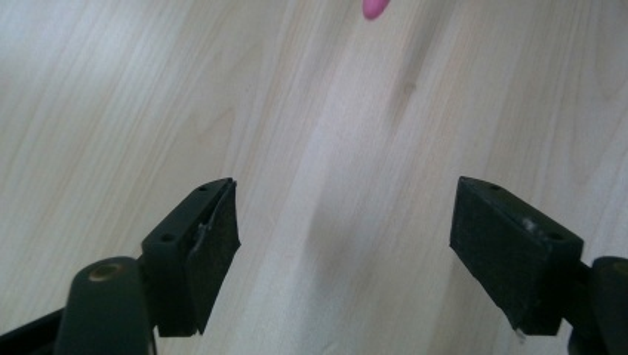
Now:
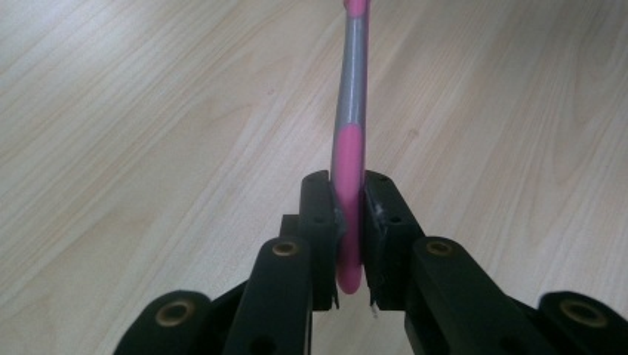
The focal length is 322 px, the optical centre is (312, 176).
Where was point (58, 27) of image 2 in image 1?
[50, 84]
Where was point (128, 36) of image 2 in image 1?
[106, 73]
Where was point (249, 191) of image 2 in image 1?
[251, 198]
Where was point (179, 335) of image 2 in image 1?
on the gripper
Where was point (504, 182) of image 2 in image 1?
[531, 116]
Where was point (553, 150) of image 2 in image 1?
[594, 56]
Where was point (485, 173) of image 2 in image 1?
[505, 112]
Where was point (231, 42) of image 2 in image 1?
[199, 46]
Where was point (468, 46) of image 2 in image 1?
out of view
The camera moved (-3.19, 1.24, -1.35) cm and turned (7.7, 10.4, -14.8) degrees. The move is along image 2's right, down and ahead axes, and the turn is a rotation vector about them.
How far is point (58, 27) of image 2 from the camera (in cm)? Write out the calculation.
Same point in image 1: (50, 84)
Lens distortion: small
Without the rotation = (50, 84) rotated by (-7.7, -10.4, 14.8) degrees = (-14, 38)
Disparity in x = -14 - 58 = -72 px
Pixels from centre = -14 - 312 = -326 px
Depth = (focal length × move right - pixels from centre × move ahead) / disparity = (322 × (-3.19) - (-326) × (-1.35)) / (-72) = (-1027.18 - 440.1) / (-72) = -1467.28 / (-72) = 20.4 cm
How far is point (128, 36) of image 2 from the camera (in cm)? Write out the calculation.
Same point in image 1: (106, 73)
Lens distortion: small
Without the rotation = (106, 73) rotated by (-7.7, -10.4, 14.8) degrees = (58, 48)
Disparity in x = 58 - 128 = -70 px
Pixels from centre = 58 - 312 = -254 px
Depth = (focal length × move right - pixels from centre × move ahead) / disparity = (322 × (-3.19) - (-254) × (-1.35)) / (-70) = (-1027.18 - 342.9) / (-70) = -1370.08 / (-70) = 19.6 cm
